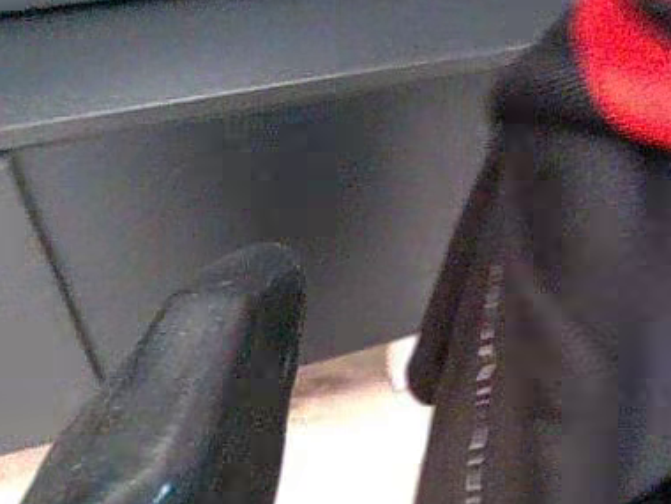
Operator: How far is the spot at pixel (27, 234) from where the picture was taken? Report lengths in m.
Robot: 0.539 m
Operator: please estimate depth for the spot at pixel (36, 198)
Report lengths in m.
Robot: 0.522 m
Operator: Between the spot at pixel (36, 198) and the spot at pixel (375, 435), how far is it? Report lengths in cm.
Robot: 56.2 cm
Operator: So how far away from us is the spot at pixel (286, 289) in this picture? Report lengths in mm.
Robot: 86 mm
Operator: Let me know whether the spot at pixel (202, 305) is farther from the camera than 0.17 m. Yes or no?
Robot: no
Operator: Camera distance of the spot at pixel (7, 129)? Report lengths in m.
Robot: 0.484 m
